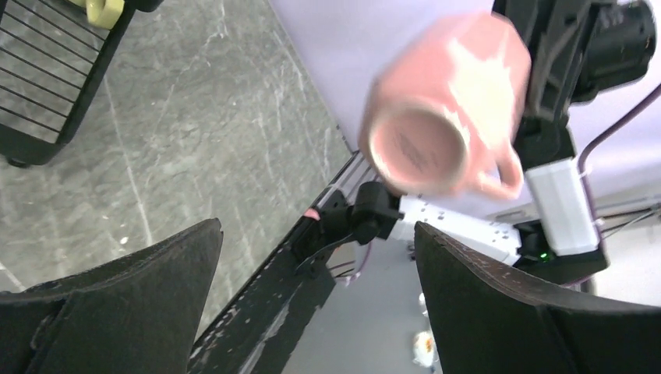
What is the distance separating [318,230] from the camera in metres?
0.575

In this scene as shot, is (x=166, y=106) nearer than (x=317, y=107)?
Yes

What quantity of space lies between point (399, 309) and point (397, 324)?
0.036 meters

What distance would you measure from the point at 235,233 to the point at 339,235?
181mm

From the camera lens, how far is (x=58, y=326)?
0.061 metres

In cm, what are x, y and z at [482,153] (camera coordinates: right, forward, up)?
(6.8, 14.9, 1.6)

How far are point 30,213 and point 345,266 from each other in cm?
46.4

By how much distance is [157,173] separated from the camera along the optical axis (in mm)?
389

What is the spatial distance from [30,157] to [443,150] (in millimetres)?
321

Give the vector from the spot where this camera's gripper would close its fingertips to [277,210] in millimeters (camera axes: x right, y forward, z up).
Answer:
(-77, 382, -17)

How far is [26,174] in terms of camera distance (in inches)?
11.49

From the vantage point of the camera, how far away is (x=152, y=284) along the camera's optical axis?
3.63 inches

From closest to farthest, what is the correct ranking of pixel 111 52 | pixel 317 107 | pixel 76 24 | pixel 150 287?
1. pixel 150 287
2. pixel 111 52
3. pixel 76 24
4. pixel 317 107

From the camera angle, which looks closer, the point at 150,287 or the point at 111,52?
the point at 150,287

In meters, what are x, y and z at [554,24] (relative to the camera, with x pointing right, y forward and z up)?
(0.151, 0.224, 0.111)

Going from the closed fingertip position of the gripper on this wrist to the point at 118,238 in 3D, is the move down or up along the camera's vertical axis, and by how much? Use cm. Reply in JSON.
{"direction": "down", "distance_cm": 3.3}

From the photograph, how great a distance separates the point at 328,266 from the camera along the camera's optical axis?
0.589m

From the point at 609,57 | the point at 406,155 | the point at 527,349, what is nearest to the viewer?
the point at 527,349

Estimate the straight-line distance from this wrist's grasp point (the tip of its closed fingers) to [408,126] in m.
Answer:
0.061

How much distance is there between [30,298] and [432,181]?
0.480ft

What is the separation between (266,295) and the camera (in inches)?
18.26

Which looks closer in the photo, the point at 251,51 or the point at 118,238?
the point at 118,238

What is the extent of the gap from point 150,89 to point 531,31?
1.327 ft

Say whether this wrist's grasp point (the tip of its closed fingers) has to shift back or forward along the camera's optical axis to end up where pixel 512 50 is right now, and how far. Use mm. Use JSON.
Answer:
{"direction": "forward", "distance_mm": 29}

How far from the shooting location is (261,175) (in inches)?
20.72

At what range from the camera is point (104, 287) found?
0.075 m

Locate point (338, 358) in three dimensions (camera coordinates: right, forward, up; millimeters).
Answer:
(15, 540, -273)
